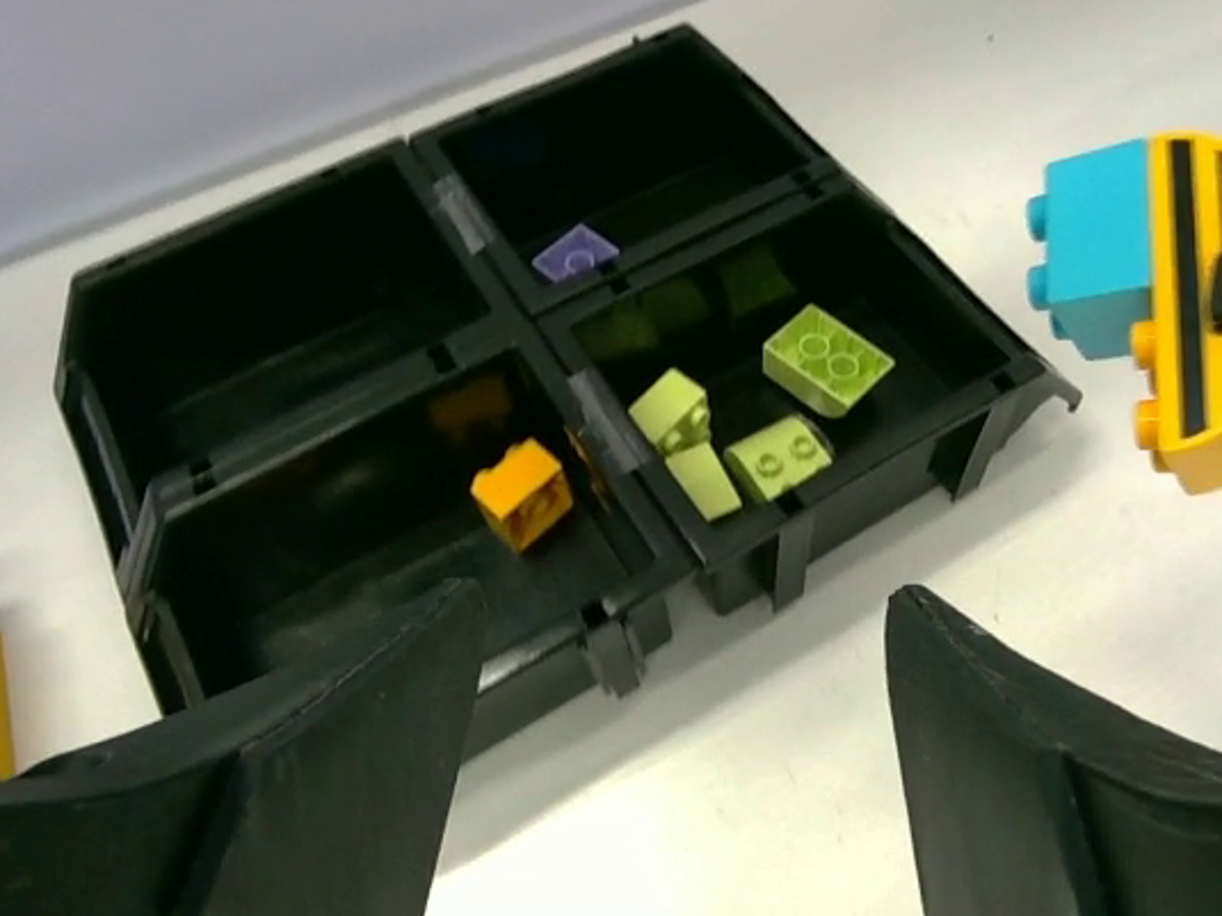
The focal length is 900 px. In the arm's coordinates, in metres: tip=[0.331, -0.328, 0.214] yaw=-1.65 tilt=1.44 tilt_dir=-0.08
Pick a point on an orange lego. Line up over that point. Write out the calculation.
Orange lego: pixel (524, 496)
Where the gripper would land: (699, 837)
Offset right in the picture ≈ -0.067 m
Offset up in the picture ≈ 0.115 m
Picture right, in the arm's axes = (cos(yaw), sin(yaw)) = (cos(-1.65), sin(-1.65)) = (-0.079, -0.997)
Picture up, in the arm's axes = (-sin(yaw), cos(yaw)) = (0.997, -0.079)
Move = offset right · picture right + offset up · picture up = -0.067 · (-0.079, -0.997) + 0.115 · (0.997, -0.079) = (0.120, 0.058) m
Target = tip + move = (0.331, -0.328) + (0.120, 0.058) = (0.451, -0.270) m
Length of the move = √(0.120² + 0.058²) = 0.133 m
Already lined up (within 0.02 m)? 0.133 ≥ 0.02, so no
